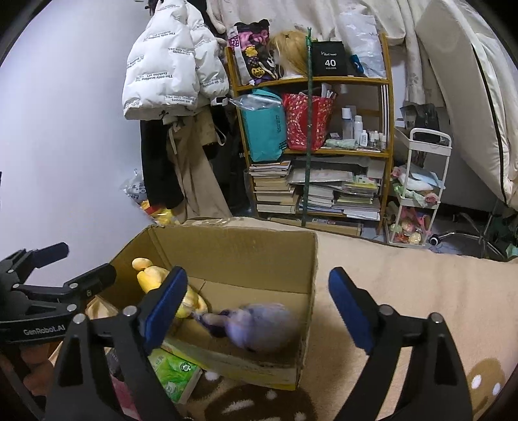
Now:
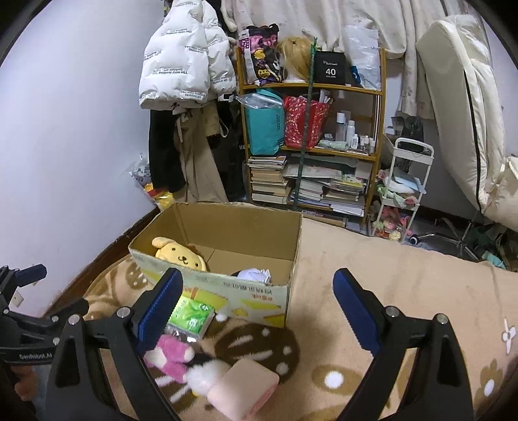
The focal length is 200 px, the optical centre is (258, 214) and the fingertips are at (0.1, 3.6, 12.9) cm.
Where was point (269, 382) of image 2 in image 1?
out of view
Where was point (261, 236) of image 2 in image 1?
[262, 264]
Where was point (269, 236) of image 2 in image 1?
[273, 264]
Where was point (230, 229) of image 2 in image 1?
[221, 256]
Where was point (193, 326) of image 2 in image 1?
[170, 393]
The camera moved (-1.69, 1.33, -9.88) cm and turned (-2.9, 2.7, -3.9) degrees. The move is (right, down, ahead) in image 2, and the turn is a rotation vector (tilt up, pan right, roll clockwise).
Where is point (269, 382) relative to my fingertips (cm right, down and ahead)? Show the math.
Match in image 1: out of view, so can't triangulate
Estimated depth ≈ 16.1 cm
Right of the camera ≈ 1.2 cm
Down from the camera ≈ 18.3 cm
From the fingertips = (right, down, depth) - fingertips = (1.2, 18.3, 16.1) - (0.1, 3.6, 12.9) = (1.1, 14.7, 3.2) cm
Between the fingers? no
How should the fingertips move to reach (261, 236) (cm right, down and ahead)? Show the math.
Match in image 1: (262, 264)
Lens distortion: too large to triangulate
Estimated depth ≈ 35.1 cm
Right of the camera = (x - centre x) · depth / focal length = (261 - 258) · 35.1 / 200 = 0.5 cm
Down from the camera = (y - centre y) · depth / focal length = (236 - 214) · 35.1 / 200 = 3.9 cm
From the fingertips = (right, down, depth) - fingertips = (0.5, 3.9, 35.1) - (0.1, 3.6, 12.9) = (0.4, 0.3, 22.2) cm
Between the fingers? no
